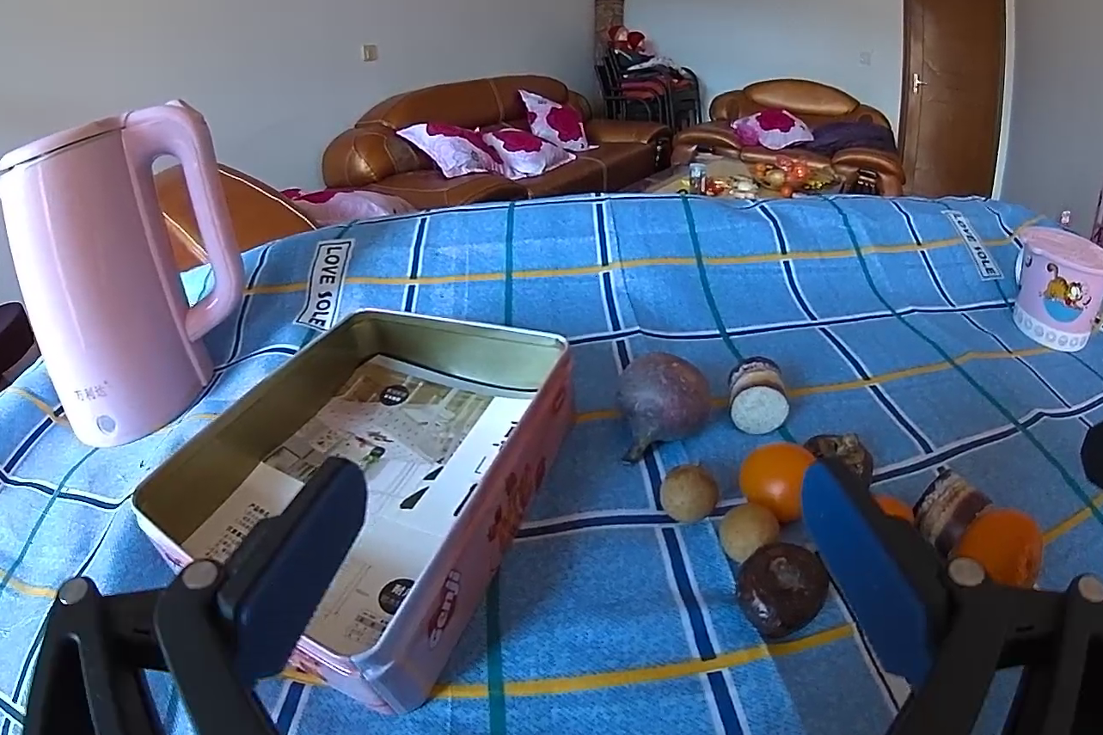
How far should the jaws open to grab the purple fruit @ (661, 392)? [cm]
I'd estimate 4.6cm.

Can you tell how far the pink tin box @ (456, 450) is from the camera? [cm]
It's roughly 26.5cm from the lens.

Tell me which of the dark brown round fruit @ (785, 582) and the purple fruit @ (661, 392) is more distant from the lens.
It would be the purple fruit.

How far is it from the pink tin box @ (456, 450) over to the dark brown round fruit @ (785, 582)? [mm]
It comes to 175mm.

